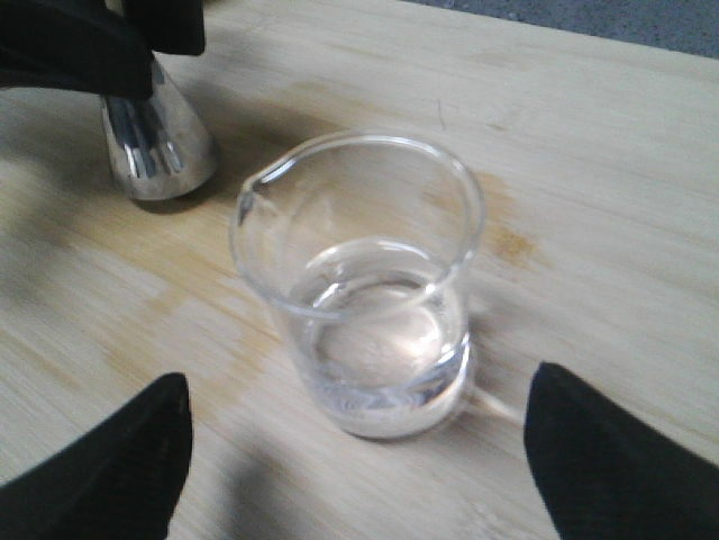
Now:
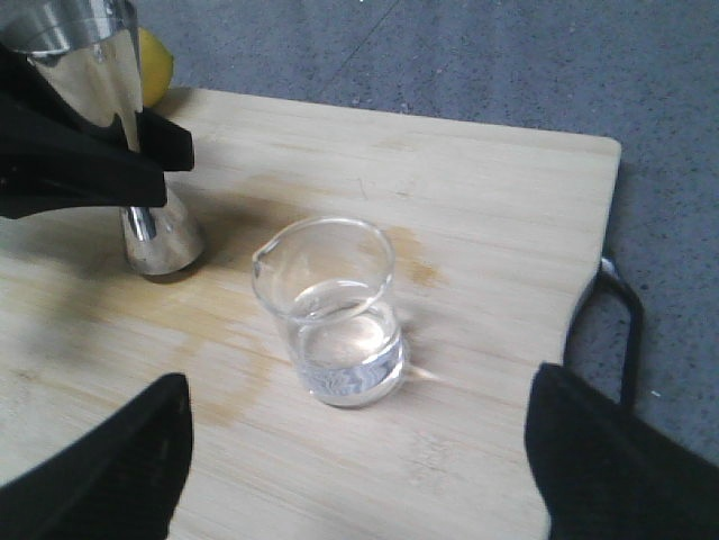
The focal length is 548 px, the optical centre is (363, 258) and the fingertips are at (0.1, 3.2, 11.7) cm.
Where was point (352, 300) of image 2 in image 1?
[401, 273]
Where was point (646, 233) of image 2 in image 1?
out of view
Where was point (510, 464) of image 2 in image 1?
out of view
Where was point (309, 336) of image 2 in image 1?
[322, 332]
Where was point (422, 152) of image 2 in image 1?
[534, 73]
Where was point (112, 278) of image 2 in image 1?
[95, 193]
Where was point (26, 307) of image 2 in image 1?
out of view
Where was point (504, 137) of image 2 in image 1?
[656, 64]
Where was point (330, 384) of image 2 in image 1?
[347, 404]
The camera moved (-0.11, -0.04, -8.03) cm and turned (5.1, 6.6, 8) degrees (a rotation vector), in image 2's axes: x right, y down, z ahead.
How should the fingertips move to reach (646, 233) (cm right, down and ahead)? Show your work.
Match in image 1: out of view, so can't triangulate
Depth ≈ 27.7 cm
Right of the camera ≈ 14.1 cm
Down from the camera ≈ -1.2 cm
Offset = (right, down, depth) - fingertips = (14.1, -1.2, 27.7) - (0.1, 3.2, 11.7) = (14.0, -4.4, 16.0) cm
If I closed now, would that point be between the fingertips? no
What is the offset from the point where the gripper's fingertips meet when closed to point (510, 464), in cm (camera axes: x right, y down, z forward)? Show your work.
Match in image 1: out of view, so can't triangulate
Depth ≈ 19.1 cm
Right of the camera = (x - centre x) · depth / focal length = (510 - 363) · 19.1 / 548 = 5.1 cm
Down from the camera = (y - centre y) · depth / focal length = (464 - 258) · 19.1 / 548 = 7.2 cm
Offset = (right, down, depth) - fingertips = (5.1, 7.2, 19.1) - (0.1, 3.2, 11.7) = (5.0, 4.0, 7.4) cm
If I closed now, would that point be between the fingertips? no
